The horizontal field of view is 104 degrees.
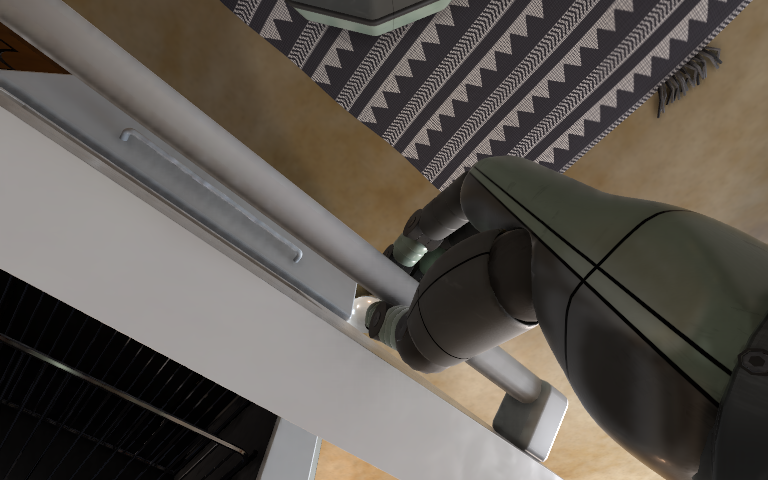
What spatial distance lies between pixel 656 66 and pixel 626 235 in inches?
39.23

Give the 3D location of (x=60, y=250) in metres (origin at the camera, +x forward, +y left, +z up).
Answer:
(0.111, 0.119, -0.004)

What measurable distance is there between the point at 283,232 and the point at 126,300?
0.640 m

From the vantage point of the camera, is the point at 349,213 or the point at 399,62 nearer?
the point at 399,62

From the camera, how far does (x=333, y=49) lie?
0.728 metres

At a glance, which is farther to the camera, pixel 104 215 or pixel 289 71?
pixel 289 71

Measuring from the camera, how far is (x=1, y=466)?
585 millimetres

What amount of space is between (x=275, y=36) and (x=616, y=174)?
0.969 metres

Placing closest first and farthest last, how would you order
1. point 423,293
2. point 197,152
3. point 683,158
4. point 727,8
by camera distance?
point 423,293, point 197,152, point 727,8, point 683,158

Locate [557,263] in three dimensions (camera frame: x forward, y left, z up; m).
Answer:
(0.073, -0.042, -0.006)

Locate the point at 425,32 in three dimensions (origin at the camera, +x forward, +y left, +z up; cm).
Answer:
(71.0, -9.7, 48.7)

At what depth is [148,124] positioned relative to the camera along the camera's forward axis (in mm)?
138

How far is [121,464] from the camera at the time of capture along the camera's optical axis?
0.696 meters

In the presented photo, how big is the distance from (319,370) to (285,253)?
0.575 meters

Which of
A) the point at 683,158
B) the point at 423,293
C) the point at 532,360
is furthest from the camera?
the point at 532,360

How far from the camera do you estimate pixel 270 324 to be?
0.137 meters

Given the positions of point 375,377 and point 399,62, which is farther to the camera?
point 399,62

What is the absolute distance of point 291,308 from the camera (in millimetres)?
141

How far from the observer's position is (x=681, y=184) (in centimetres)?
86.0

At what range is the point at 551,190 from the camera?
0.091 meters

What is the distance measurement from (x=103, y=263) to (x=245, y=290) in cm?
5.1

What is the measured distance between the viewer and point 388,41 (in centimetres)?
71.9

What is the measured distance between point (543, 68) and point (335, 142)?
0.551 meters
